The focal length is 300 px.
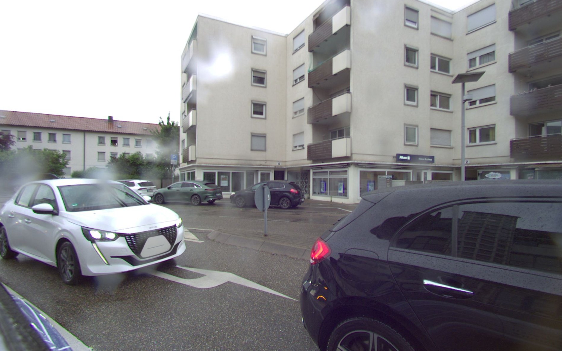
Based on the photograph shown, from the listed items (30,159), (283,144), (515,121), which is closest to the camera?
(515,121)

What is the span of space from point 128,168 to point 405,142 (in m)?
30.9

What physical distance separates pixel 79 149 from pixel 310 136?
43937 millimetres

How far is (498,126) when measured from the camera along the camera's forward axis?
20.6m

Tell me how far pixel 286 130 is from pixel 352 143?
30.0ft

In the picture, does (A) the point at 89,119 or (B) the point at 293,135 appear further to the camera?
(A) the point at 89,119

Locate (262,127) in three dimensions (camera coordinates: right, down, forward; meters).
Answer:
(-1.56, -4.08, 26.01)

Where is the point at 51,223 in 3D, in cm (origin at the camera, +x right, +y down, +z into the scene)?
(-334, 68, 427)

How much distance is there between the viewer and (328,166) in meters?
20.8

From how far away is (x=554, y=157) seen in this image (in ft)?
59.0

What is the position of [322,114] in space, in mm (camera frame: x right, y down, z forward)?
(2986, -4195, 21199)

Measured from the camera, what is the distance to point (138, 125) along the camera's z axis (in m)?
56.8

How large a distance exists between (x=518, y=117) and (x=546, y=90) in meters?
2.23

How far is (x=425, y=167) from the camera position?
21465 mm

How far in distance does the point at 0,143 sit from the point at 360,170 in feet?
150

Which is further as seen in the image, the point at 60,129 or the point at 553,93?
the point at 60,129

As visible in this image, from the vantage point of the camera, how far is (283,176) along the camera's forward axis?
30754mm

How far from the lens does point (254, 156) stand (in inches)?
1007

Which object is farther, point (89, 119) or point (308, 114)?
point (89, 119)

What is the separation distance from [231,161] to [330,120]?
8.76 m

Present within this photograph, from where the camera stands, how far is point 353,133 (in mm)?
18943

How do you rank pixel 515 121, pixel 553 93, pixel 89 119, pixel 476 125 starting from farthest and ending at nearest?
pixel 89 119, pixel 476 125, pixel 515 121, pixel 553 93

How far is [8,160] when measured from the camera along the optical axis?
3019 centimetres
